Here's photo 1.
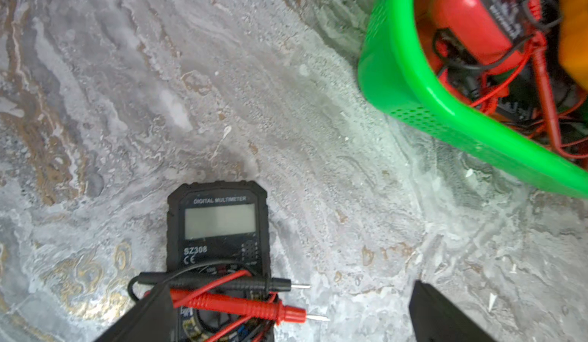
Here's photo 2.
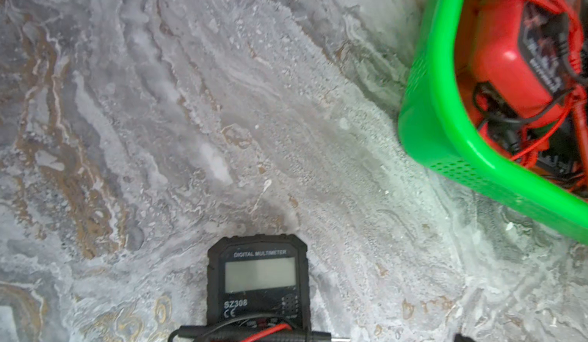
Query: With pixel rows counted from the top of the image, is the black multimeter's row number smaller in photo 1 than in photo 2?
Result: Yes.
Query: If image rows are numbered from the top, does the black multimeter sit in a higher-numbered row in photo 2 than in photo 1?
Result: Yes.
